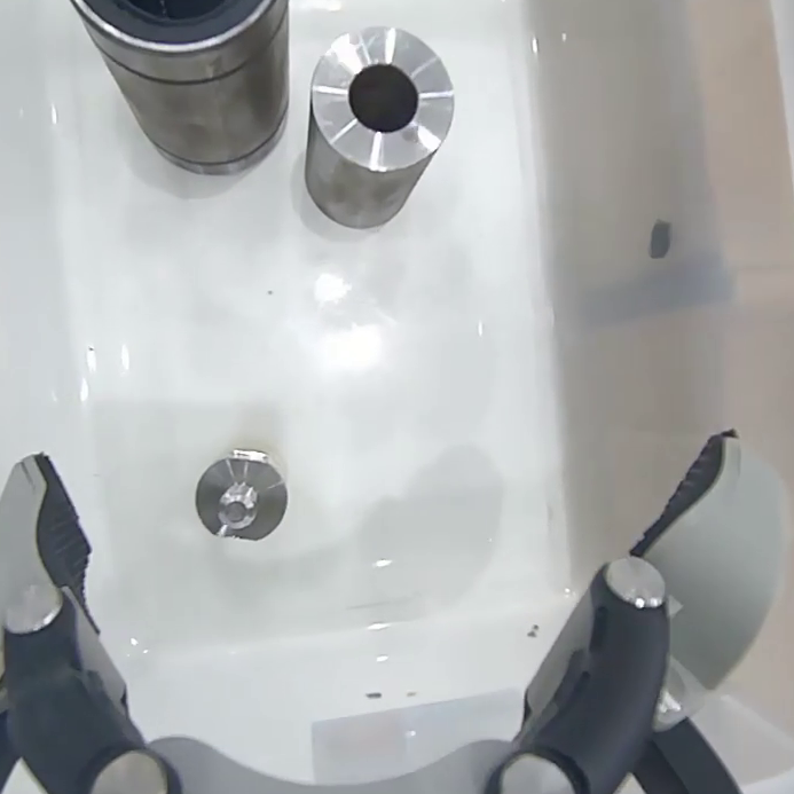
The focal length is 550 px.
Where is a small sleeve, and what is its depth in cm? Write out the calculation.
Pixel: (377, 135)
Edge pixels: (309, 124), (449, 132)
Apparent size = sqrt((449 - 309)**2 + (132 - 124)**2) = 140 px
Actual size ~ 3.7 cm
Depth = focal length * actual size / apparent size = 550 * 3.7 / 140 = 14.5 cm
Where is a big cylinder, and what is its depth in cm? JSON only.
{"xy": [195, 57], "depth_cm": 12.2}
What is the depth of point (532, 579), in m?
0.20
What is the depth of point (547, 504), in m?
0.20
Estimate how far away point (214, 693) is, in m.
0.20
